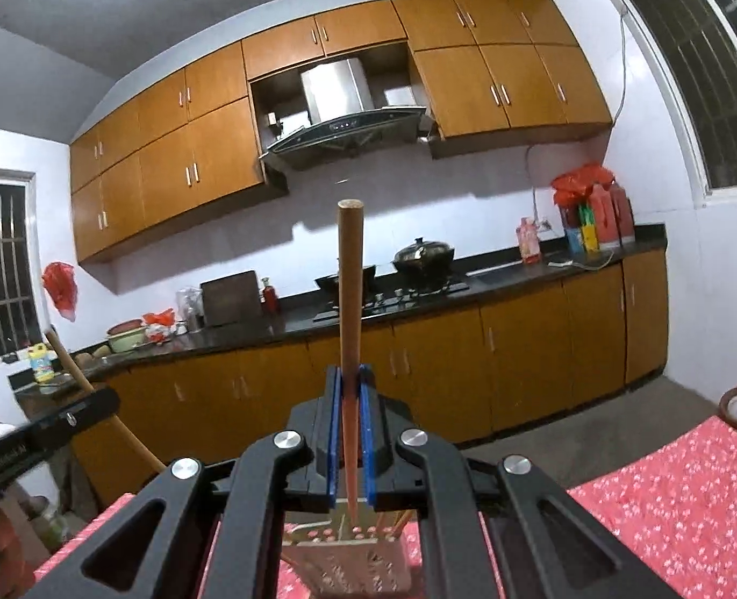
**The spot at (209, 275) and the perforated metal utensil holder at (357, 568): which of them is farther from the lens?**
spot at (209, 275)

